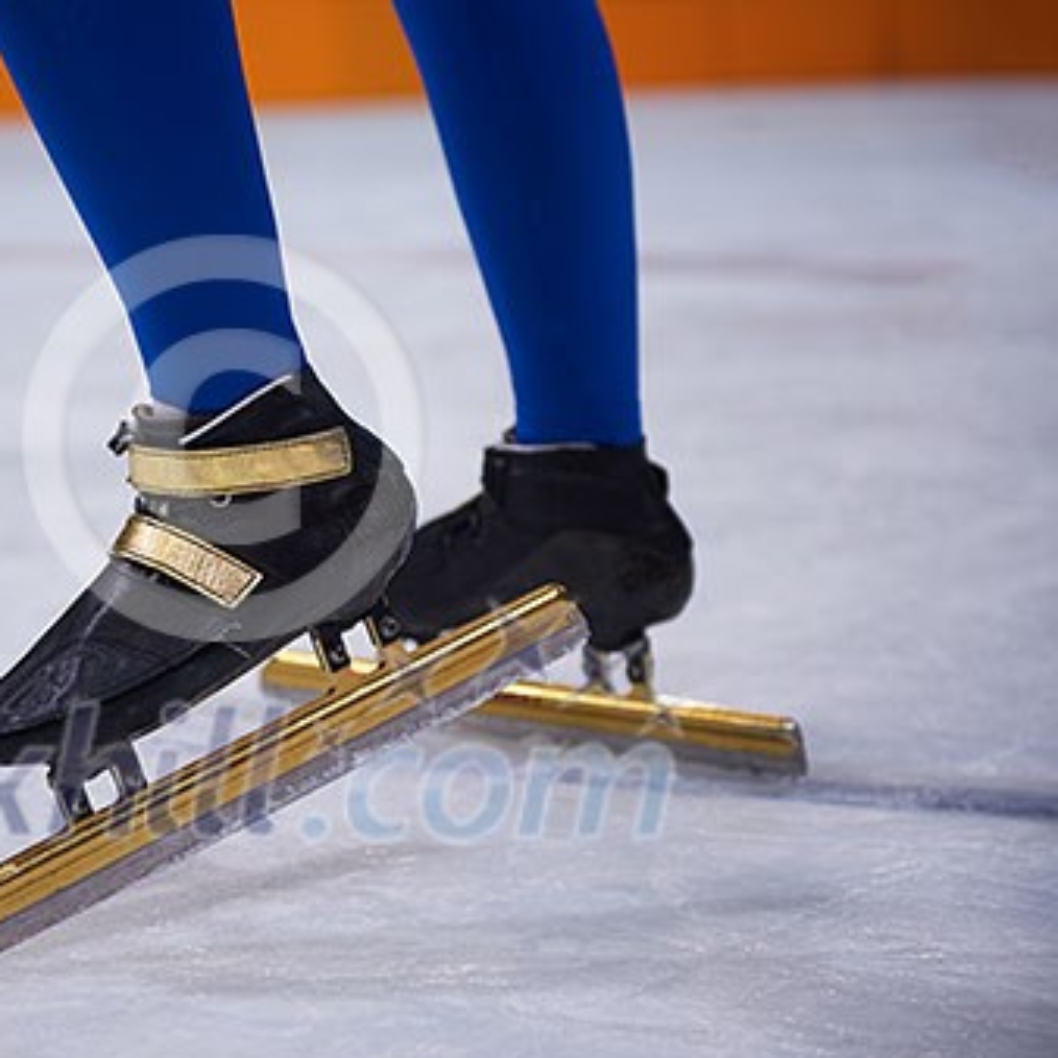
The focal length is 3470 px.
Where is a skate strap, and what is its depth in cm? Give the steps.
Position in the image: (239, 464)
Endpoints: (129, 477), (349, 455)
Span in pixels = sqrt((349 - 129)^2 + (477 - 455)^2) = 221 px
Actual span: about 11.7 cm
Depth = focal length * actual span / span in pixels = 3470 * 11.7 / 221 = 183.7 cm
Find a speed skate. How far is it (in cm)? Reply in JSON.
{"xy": [239, 780], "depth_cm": 184.2}
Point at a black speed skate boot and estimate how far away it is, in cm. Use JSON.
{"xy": [201, 580], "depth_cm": 183.4}
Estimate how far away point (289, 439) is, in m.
1.853
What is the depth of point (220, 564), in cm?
183.7
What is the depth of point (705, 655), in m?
2.353
